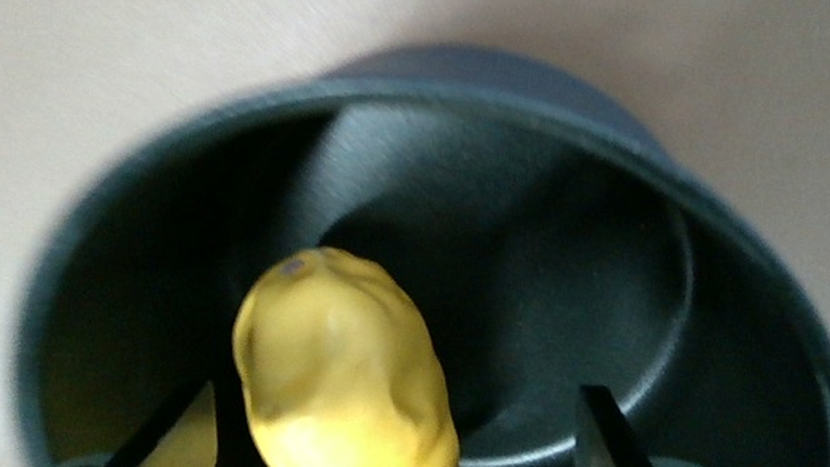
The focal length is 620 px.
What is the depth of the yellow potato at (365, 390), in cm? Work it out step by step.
Actual size ≈ 5.0 cm
Endpoints: (248, 416), (442, 374)
Apparent size = √((442 − 248)² + (416 − 374)²) = 198 px
Depth = focal length × actual size / apparent size = 620 × 5.0 / 198 = 15.7 cm
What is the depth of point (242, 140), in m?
0.17
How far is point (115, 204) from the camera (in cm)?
12.1
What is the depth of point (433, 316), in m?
0.20
